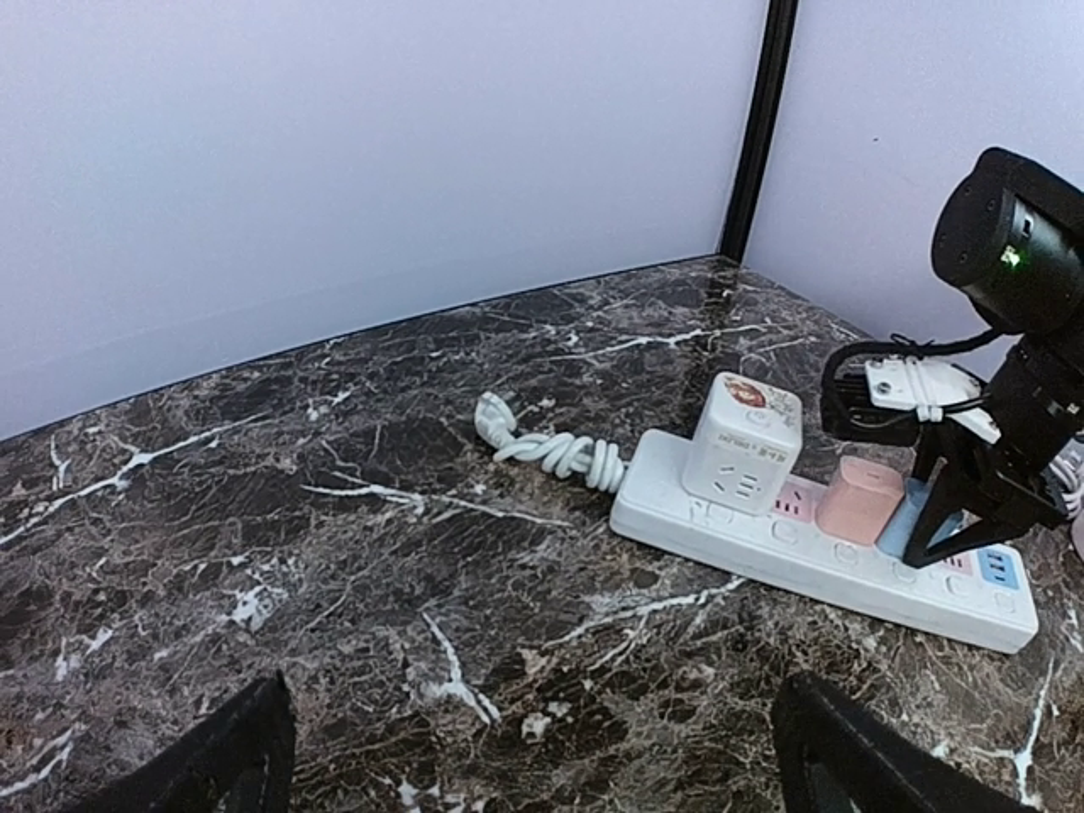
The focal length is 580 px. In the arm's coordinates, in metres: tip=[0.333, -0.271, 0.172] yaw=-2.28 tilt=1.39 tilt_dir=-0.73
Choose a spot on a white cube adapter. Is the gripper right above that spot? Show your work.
White cube adapter: pixel (741, 444)
Where the gripper would land: below the image
Gap right in the image ~ 0.123 m
Gap up in the image ~ 0.194 m
Image right, in the arm's axes = (cos(yaw), sin(yaw)) = (cos(-2.28), sin(-2.28)) = (-0.651, -0.759)
Image up, in the arm's axes = (-sin(yaw), cos(yaw)) = (0.759, -0.651)
Move = gap right * image right + gap up * image up = 0.123 * (-0.651, -0.759) + 0.194 * (0.759, -0.651) = (0.067, -0.220) m
Target = tip + move = (0.333, -0.271) + (0.067, -0.220) = (0.400, -0.491) m
Distance to move = sqrt(0.067**2 + (-0.220)**2) = 0.230 m
Lined up (within 0.02 m)? 0.230 >= 0.02, so no
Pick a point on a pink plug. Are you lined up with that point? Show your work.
Pink plug: pixel (861, 503)
Where the gripper would land: below the image
Gap right in the image ~ 0.203 m
Gap up in the image ~ 0.169 m
Image right, in the arm's axes = (cos(yaw), sin(yaw)) = (cos(-2.28), sin(-2.28)) = (-0.651, -0.759)
Image up, in the arm's axes = (-sin(yaw), cos(yaw)) = (0.759, -0.651)
Move = gap right * image right + gap up * image up = 0.203 * (-0.651, -0.759) + 0.169 * (0.759, -0.651) = (-0.004, -0.264) m
Target = tip + move = (0.333, -0.271) + (-0.004, -0.264) = (0.329, -0.535) m
Distance to move = sqrt((-0.004)**2 + (-0.264)**2) = 0.264 m
Lined up (within 0.02 m)? 0.264 >= 0.02, so no
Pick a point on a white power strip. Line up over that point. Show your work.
White power strip: pixel (763, 539)
Where the gripper would land: below the image
Gap right in the image ~ 0.147 m
Gap up in the image ~ 0.168 m
Image right, in the arm's axes = (cos(yaw), sin(yaw)) = (cos(-2.28), sin(-2.28)) = (-0.651, -0.759)
Image up, in the arm's axes = (-sin(yaw), cos(yaw)) = (0.759, -0.651)
Move = gap right * image right + gap up * image up = 0.147 * (-0.651, -0.759) + 0.168 * (0.759, -0.651) = (0.032, -0.221) m
Target = tip + move = (0.333, -0.271) + (0.032, -0.221) = (0.365, -0.492) m
Distance to move = sqrt(0.032**2 + (-0.221)**2) = 0.223 m
Lined up before the move (within 0.02 m)? 0.223 >= 0.02, so no
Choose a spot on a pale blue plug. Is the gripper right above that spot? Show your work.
Pale blue plug: pixel (898, 512)
Where the gripper would land: below the image
Gap right in the image ~ 0.227 m
Gap up in the image ~ 0.161 m
Image right, in the arm's axes = (cos(yaw), sin(yaw)) = (cos(-2.28), sin(-2.28)) = (-0.651, -0.759)
Image up, in the arm's axes = (-sin(yaw), cos(yaw)) = (0.759, -0.651)
Move = gap right * image right + gap up * image up = 0.227 * (-0.651, -0.759) + 0.161 * (0.759, -0.651) = (-0.026, -0.277) m
Target = tip + move = (0.333, -0.271) + (-0.026, -0.277) = (0.307, -0.548) m
Distance to move = sqrt((-0.026)**2 + (-0.277)**2) = 0.278 m
Lined up (within 0.02 m)? 0.278 >= 0.02, so no
